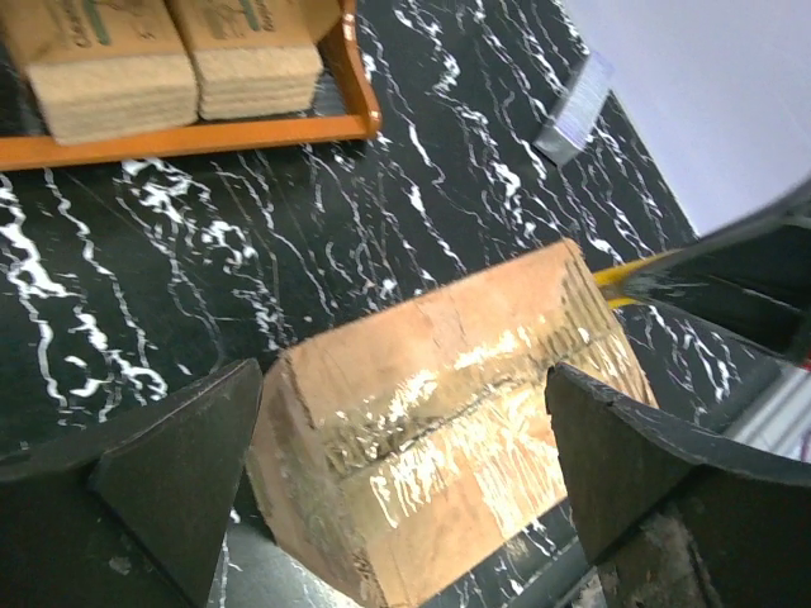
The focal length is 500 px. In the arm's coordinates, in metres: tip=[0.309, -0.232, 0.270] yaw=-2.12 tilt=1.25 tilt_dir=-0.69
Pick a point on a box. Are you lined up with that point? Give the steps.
Box: at (403, 455)
Going straight down, the gripper lands at: (356, 396)
Error right in the picture ≈ 0.020 m
Error up in the picture ≈ -0.021 m
Picture right, in the arm's axes = (cos(yaw), sin(yaw)) = (cos(-2.12), sin(-2.12)) = (-0.522, -0.853)
Picture up, in the arm's axes = (-sin(yaw), cos(yaw)) = (0.853, -0.522)
Move = error right × picture right + error up × picture up = 0.020 × (-0.522, -0.853) + (-0.021) × (0.853, -0.522) = (-0.028, -0.006) m
Goal = tip + move = (0.309, -0.232) + (-0.028, -0.006) = (0.281, -0.238) m
Distance to move = √((-0.028)² + (-0.006)²) = 0.029 m
Lined up (within 0.02 m)? 0.029 ≥ 0.02, so no
